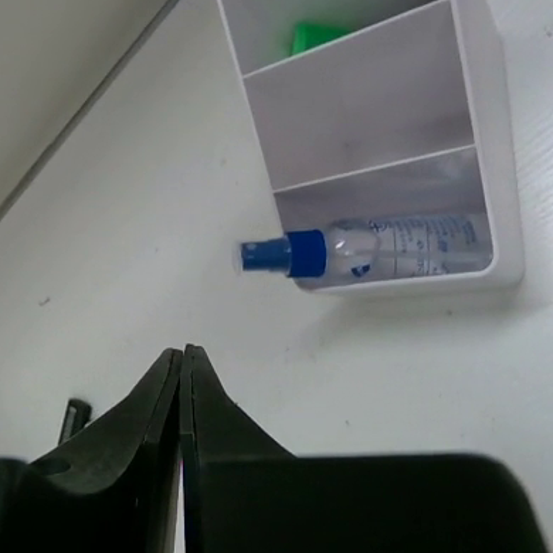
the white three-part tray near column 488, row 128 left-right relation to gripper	right
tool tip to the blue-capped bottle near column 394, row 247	5.8 inches
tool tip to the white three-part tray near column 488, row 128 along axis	4.5 inches
